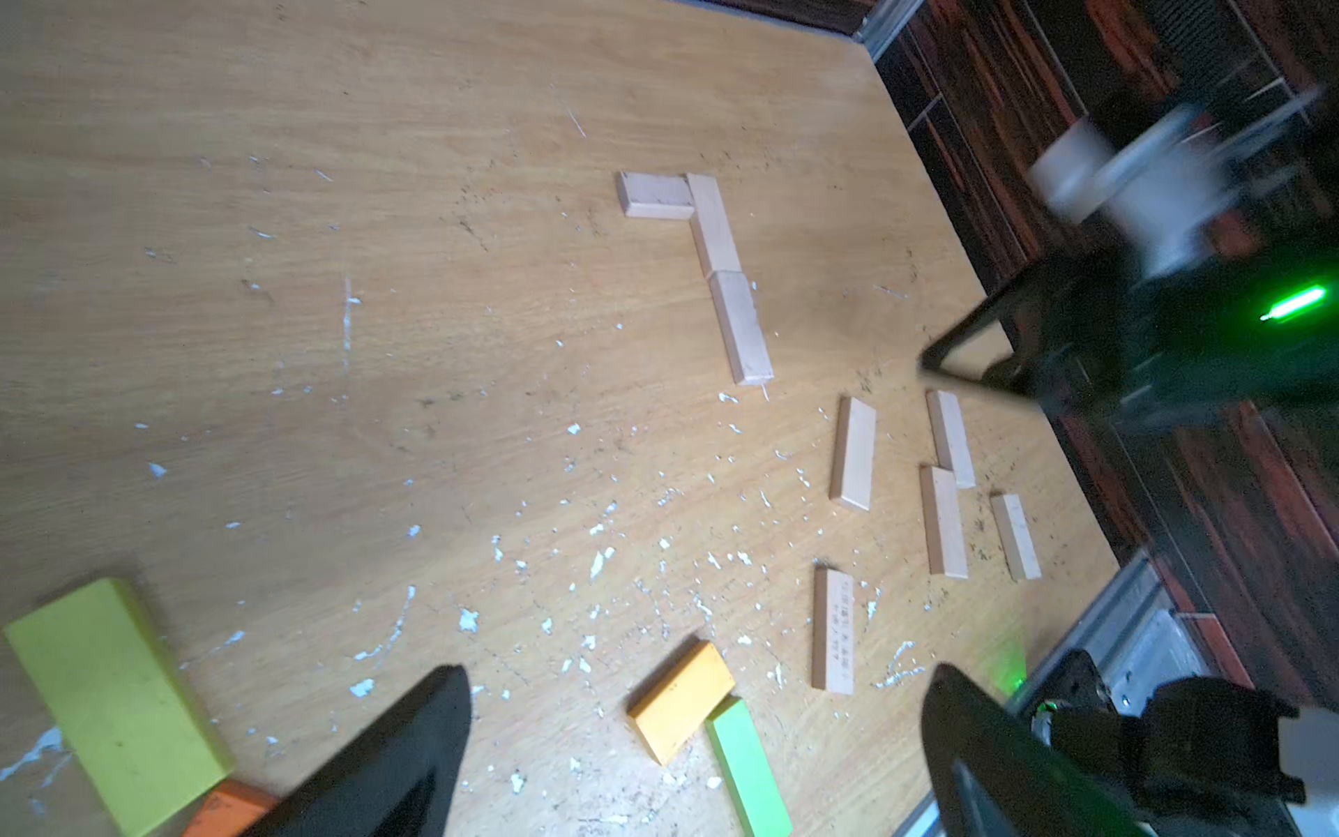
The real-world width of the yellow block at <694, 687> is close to 3 cm.
